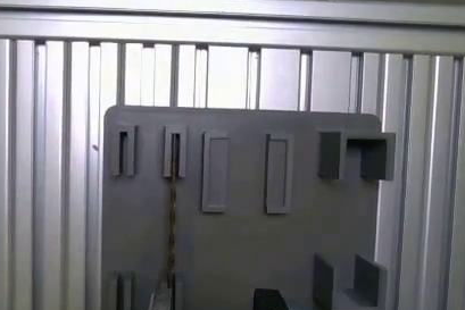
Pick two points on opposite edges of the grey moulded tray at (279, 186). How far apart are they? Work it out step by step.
Actual size: about 20.5 cm
Edge pixels: (103, 246), (372, 254)
Size in pixels = sqrt((372 - 103)^2 + (254 - 246)^2) = 269 px
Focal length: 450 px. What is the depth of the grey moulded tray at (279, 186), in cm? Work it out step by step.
Depth = focal length * actual size / size in pixels = 450 * 20.5 / 269 = 34.3 cm
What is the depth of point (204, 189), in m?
0.324
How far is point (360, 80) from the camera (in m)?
0.342
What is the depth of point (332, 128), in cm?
33.4
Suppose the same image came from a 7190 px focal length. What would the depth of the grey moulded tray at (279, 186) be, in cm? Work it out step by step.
Depth = focal length * actual size / size in pixels = 7190 * 20.5 / 269 = 547.9 cm
